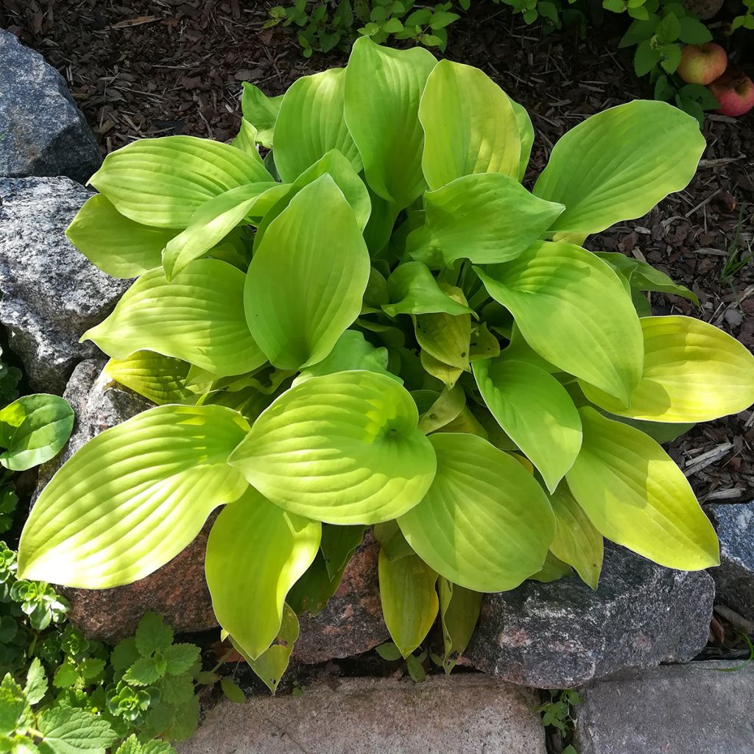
Q: i need the depth for the red apple at 702,62
A: approx. 138.9 cm
Q: distance from camera to the round green leaf at 339,449?
A: approx. 87.6 cm
Q: Give me the longest visible dimension of the chartreuse hosta leaf at 133,496.
A: approx. 25.1 cm
Q: How much is the width of the red apple at 702,62?
A: approx. 7.5 cm
